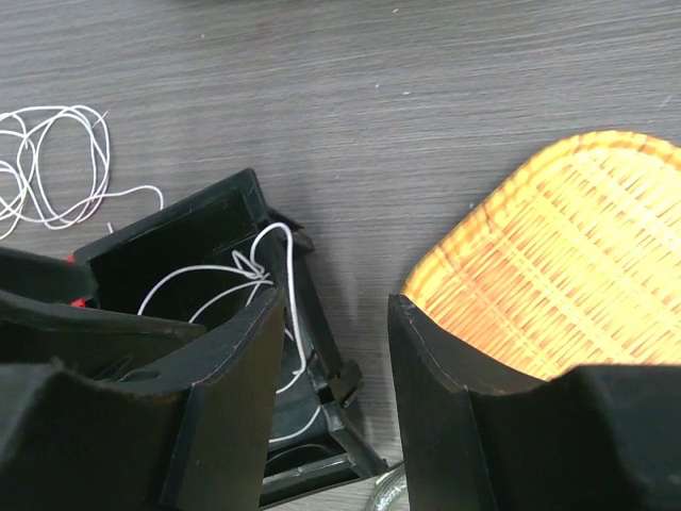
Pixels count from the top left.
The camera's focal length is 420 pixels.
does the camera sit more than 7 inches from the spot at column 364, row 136 Yep.
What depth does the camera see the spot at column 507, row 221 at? 9.6 inches.
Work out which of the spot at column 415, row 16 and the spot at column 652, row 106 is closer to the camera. The spot at column 652, row 106.
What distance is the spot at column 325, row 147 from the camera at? 11.7 inches.
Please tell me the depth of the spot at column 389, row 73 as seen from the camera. 11.5 inches.
